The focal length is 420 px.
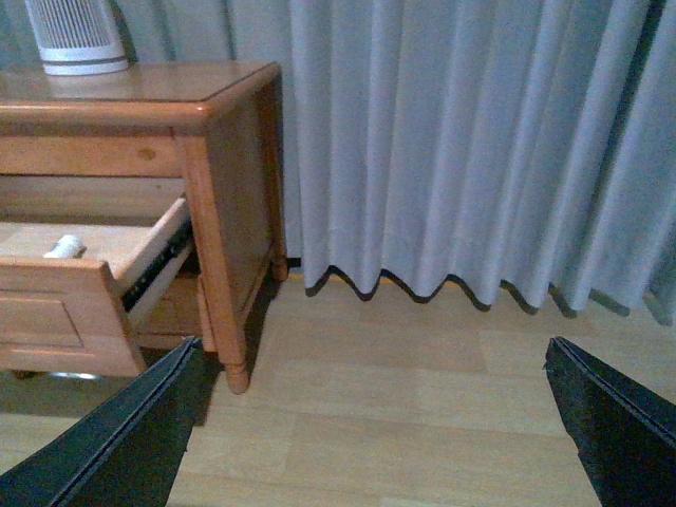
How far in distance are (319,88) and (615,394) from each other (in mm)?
770

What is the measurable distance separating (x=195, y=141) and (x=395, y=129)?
1.450 feet

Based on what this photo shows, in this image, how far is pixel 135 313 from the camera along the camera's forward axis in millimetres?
433

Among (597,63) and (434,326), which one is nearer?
(597,63)

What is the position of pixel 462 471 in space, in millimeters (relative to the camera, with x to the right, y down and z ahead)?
(186, 319, 625)

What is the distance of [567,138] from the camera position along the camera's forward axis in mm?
717

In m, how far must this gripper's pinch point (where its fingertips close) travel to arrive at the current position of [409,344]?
0.790

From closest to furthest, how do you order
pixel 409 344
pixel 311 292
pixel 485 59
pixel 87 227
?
pixel 87 227 < pixel 485 59 < pixel 409 344 < pixel 311 292

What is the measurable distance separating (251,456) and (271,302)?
38.8cm

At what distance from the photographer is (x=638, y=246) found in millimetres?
823

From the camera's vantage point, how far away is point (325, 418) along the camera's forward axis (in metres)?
0.708

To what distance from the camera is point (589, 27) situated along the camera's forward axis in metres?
0.647

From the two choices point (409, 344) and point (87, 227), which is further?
point (409, 344)

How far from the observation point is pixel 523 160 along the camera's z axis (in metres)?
0.781

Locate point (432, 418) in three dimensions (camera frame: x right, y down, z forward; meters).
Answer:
(0.159, 0.270, 0.706)

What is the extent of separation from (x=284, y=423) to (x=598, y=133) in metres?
0.736

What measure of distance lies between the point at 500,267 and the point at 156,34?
824 mm

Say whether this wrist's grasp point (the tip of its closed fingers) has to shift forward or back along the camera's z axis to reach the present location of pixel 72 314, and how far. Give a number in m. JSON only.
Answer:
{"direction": "forward", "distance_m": 0.298}

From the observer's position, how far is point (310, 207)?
88.2 centimetres

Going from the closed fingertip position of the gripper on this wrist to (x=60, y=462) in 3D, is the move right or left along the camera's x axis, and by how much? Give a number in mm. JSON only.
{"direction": "left", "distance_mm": 50}

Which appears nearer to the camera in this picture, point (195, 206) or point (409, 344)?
point (195, 206)

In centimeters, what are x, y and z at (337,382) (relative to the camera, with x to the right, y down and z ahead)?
(-0.1, 22.9, 77.4)

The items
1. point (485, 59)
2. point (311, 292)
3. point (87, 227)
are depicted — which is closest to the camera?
point (87, 227)

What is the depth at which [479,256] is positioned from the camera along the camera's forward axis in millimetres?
912

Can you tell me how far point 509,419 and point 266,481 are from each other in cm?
40.8

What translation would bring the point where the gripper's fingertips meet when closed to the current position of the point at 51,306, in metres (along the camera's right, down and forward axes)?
(-0.280, 0.023, 0.295)

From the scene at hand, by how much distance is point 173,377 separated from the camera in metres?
0.084
